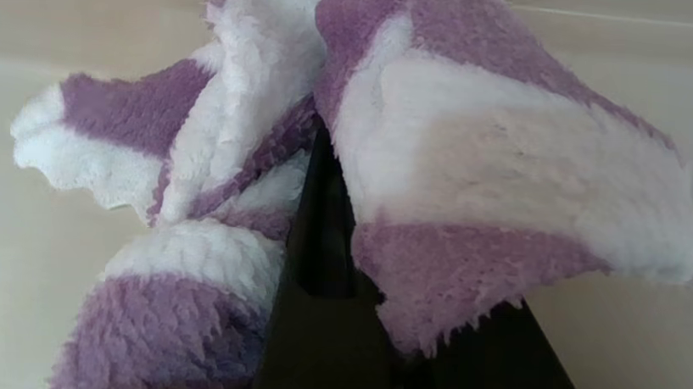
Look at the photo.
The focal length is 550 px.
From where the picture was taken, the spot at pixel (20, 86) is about 0.205 m away.
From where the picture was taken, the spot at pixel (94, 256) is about 0.176 m away.
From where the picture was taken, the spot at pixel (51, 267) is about 0.176 m away.
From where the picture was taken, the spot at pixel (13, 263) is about 0.177 m away.
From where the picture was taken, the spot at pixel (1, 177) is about 0.191 m away.
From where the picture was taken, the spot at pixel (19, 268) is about 0.176 m away.
